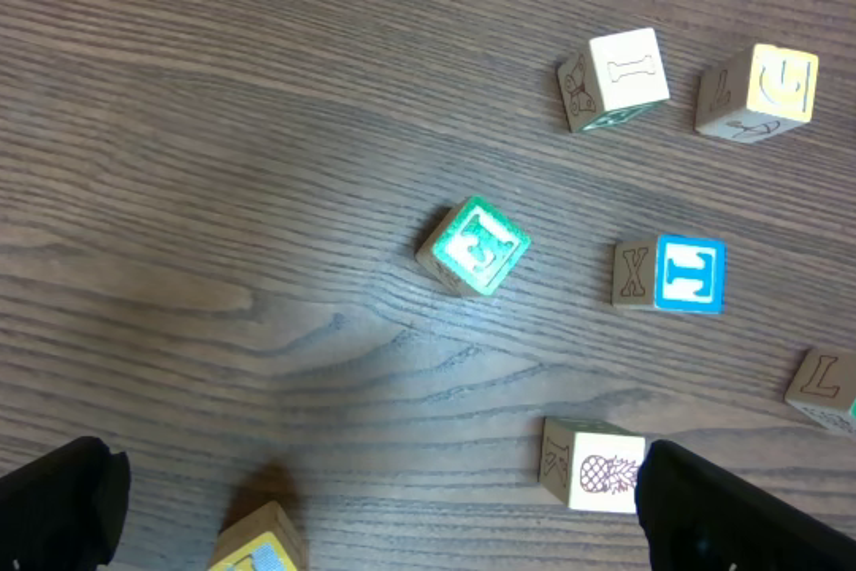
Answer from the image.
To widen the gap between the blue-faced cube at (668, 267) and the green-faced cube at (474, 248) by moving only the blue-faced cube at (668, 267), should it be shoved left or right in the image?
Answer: Right.
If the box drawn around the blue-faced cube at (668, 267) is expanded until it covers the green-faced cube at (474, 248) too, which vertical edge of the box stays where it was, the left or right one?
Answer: Right.
